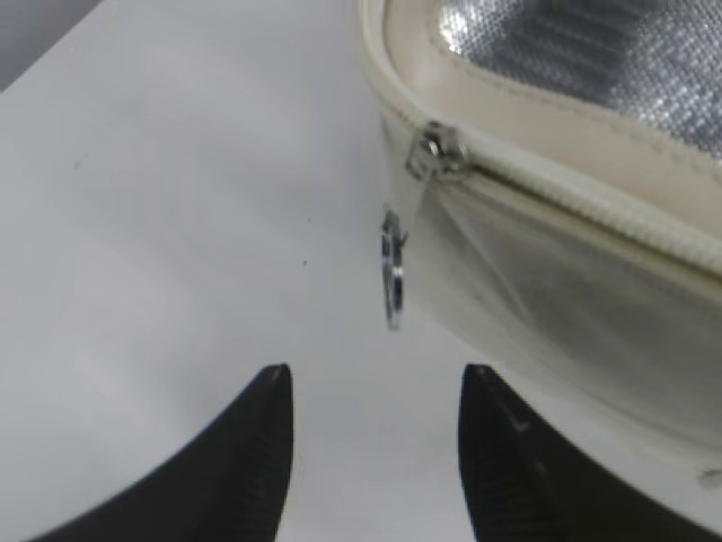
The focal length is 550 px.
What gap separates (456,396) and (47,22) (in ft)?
1.10

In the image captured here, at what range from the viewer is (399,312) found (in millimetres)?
222

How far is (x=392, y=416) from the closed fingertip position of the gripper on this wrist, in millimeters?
91

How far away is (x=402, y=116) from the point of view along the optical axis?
0.09 meters

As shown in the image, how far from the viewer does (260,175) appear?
263 millimetres

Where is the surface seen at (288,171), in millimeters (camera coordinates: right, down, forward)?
(-34, -38, 261)

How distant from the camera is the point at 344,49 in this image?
285 mm

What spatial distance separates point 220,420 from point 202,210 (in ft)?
0.60

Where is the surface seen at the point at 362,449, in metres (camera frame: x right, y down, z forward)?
(0.001, 0.072, 0.204)

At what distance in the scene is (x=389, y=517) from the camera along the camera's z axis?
193mm

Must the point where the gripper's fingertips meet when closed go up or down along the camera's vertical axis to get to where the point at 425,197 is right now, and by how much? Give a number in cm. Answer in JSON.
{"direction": "up", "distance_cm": 4.5}

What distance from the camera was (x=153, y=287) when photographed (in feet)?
0.82

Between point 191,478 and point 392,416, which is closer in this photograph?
point 191,478

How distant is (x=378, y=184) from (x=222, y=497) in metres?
0.19

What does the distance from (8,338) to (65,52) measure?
170 millimetres

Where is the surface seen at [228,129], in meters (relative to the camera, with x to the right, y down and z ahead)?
(-0.066, -0.062, 0.278)

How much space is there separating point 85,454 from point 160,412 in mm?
34

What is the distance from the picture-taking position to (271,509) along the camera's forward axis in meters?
0.10

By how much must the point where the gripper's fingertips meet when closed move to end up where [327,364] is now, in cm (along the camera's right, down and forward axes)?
(-1.6, 0.9, 10.0)

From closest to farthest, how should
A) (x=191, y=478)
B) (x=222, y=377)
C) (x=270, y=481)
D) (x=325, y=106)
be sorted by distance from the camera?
(x=191, y=478) → (x=270, y=481) → (x=222, y=377) → (x=325, y=106)

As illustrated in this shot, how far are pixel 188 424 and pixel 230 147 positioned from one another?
0.13 meters

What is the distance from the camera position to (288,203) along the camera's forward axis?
25.4 centimetres

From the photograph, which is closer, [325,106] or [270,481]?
[270,481]

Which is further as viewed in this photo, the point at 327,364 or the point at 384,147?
the point at 384,147

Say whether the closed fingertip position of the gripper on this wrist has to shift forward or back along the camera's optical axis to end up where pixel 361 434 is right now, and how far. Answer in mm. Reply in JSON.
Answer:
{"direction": "forward", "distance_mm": 86}

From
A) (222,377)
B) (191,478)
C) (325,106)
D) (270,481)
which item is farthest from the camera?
(325,106)

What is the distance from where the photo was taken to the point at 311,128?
0.881 ft
